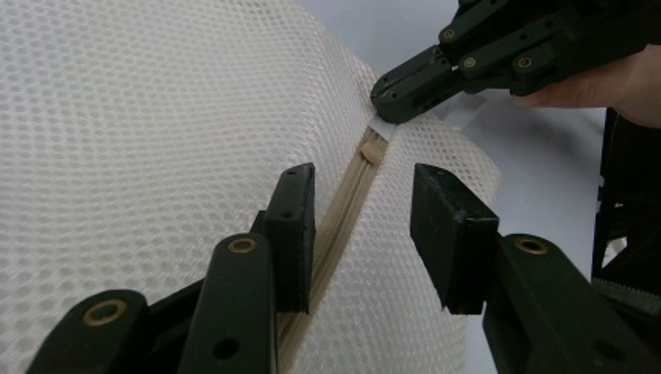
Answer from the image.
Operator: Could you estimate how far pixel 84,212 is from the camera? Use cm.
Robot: Roughly 10.0 cm from the viewpoint.
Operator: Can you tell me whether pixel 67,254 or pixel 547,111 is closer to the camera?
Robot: Looks like pixel 67,254.
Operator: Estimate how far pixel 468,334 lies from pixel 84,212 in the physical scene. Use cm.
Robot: Roughly 16.0 cm in a straight line.
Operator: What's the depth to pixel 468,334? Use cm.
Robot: That's 15.6 cm.
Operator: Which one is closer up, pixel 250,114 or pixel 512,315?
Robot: Should be pixel 512,315.
